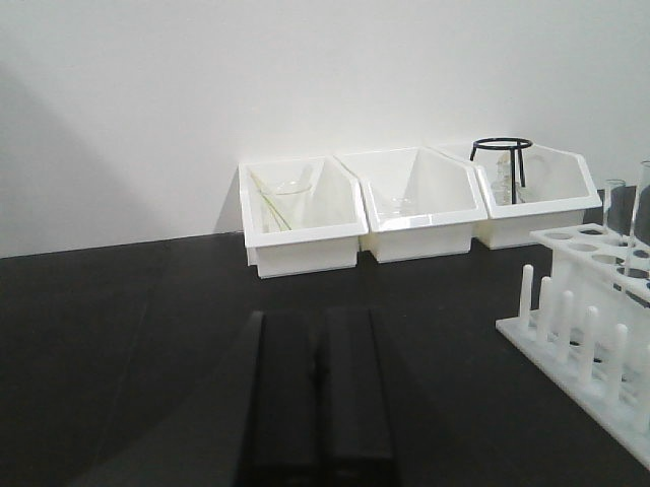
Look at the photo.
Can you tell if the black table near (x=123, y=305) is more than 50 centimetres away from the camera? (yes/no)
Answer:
yes
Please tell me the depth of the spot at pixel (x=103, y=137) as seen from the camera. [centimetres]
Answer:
Approximately 77.0 centimetres.
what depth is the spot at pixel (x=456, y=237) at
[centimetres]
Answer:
Roughly 67.2 centimetres from the viewpoint.
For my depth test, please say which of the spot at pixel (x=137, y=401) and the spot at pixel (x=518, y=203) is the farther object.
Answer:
Looks like the spot at pixel (x=518, y=203).
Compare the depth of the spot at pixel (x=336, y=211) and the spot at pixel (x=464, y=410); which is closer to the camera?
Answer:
The spot at pixel (x=464, y=410) is closer.
